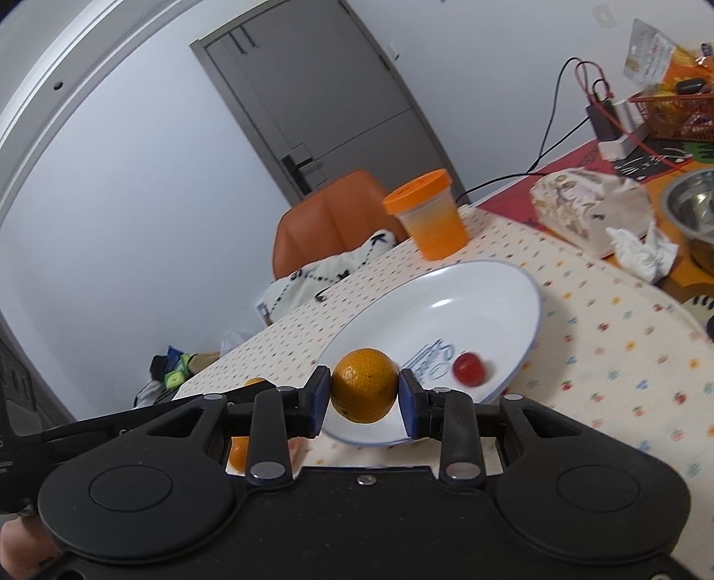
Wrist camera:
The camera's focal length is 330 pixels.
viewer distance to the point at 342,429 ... 0.22 m
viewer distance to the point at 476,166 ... 1.46 m
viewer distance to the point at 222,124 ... 1.50 m
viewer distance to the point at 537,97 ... 0.77 m
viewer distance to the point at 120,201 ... 1.52 m
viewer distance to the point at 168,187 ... 1.56 m
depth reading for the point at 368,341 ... 0.33 m
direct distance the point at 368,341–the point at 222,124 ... 1.70 m
